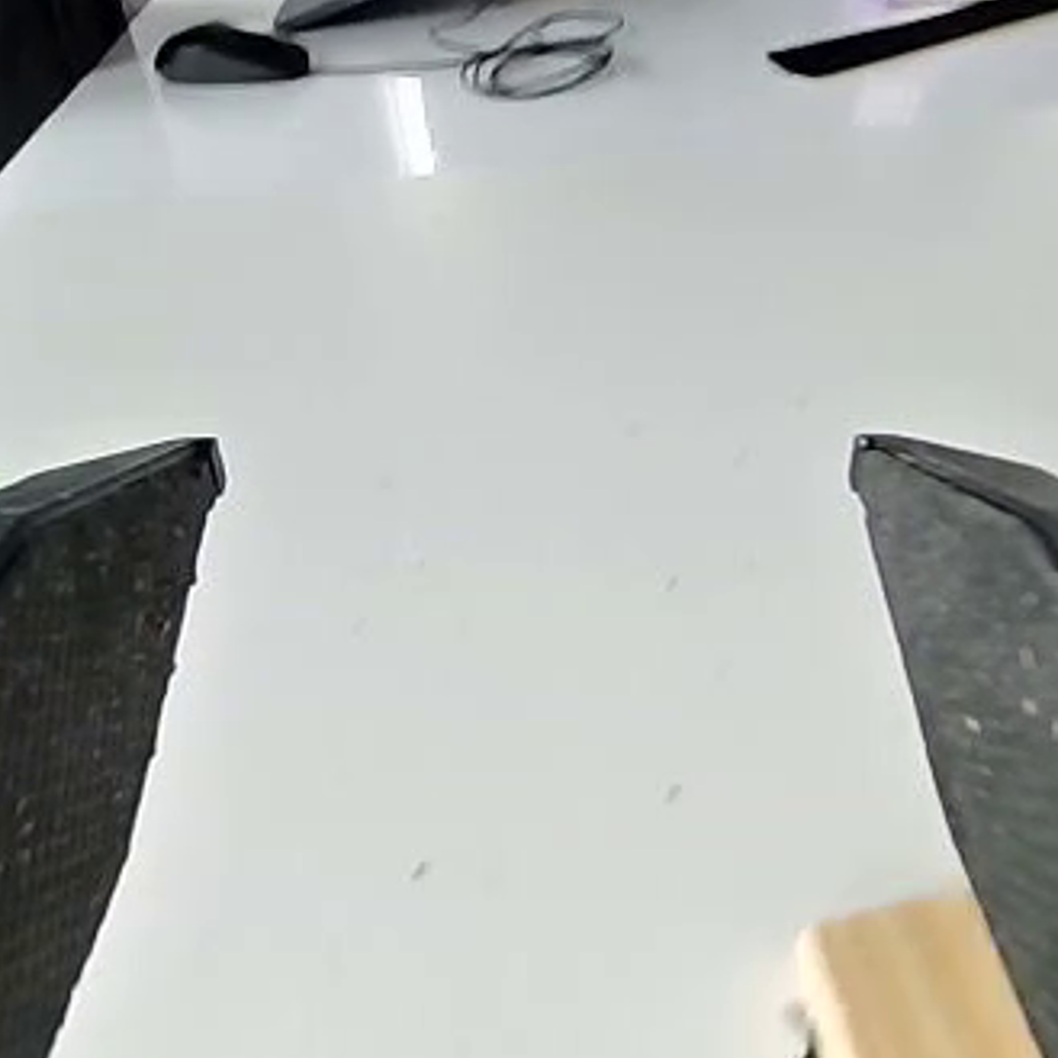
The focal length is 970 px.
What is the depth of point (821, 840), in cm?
21.4
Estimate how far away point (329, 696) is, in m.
0.254
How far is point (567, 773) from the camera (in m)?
0.232
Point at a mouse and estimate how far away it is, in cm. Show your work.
Position in the image: (213, 53)
Endpoints: (159, 54), (307, 54)
Span in pixels = 307 − 159 = 148 px
True span ≈ 10.2 cm
Depth = focal length × true span / span in pixels = 970 × 10.2 / 148 = 66.9 cm
